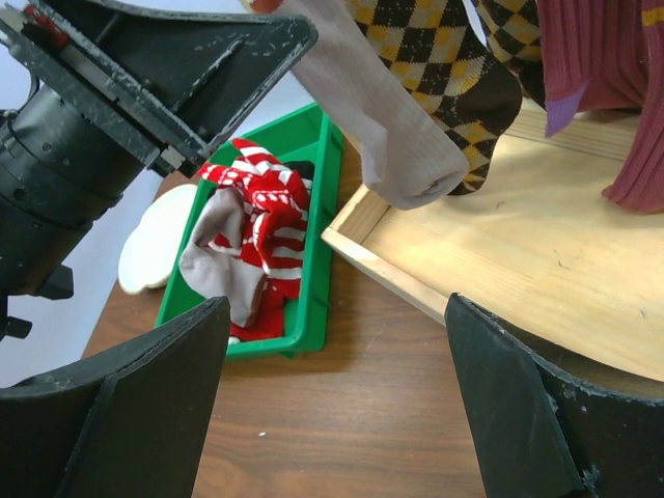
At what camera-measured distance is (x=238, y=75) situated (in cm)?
19.0

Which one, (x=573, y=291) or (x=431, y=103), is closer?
(x=431, y=103)

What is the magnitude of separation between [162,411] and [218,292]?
39.3 cm

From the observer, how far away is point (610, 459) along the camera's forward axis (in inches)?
2.37

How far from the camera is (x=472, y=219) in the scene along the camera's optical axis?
431 millimetres

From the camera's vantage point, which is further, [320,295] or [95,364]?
[320,295]

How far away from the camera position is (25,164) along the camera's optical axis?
18.6cm

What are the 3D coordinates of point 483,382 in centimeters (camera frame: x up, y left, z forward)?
(-3.4, -3.9, 10.9)

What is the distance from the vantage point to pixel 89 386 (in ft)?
0.224

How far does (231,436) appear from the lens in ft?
1.526

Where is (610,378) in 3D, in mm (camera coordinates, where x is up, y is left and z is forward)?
(-22, -49, 73)

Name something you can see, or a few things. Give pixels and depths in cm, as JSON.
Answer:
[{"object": "maroon sock", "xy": [612, 73], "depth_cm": 27.7}]

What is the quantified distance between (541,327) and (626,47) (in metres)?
0.215

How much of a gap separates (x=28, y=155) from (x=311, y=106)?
0.453 meters

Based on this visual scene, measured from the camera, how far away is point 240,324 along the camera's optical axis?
473 millimetres

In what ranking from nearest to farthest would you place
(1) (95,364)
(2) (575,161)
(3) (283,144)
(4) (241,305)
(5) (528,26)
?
1. (1) (95,364)
2. (5) (528,26)
3. (2) (575,161)
4. (4) (241,305)
5. (3) (283,144)

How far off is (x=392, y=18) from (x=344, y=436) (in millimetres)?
357

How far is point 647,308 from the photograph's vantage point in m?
0.313
